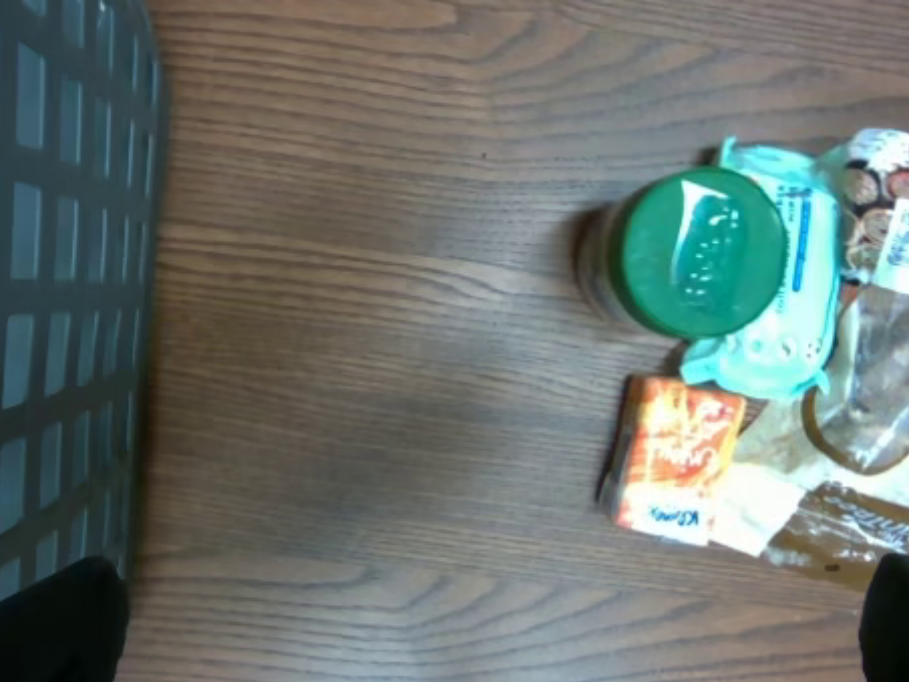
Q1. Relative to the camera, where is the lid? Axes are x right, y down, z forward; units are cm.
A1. (8.3, -4.4, 23.6)

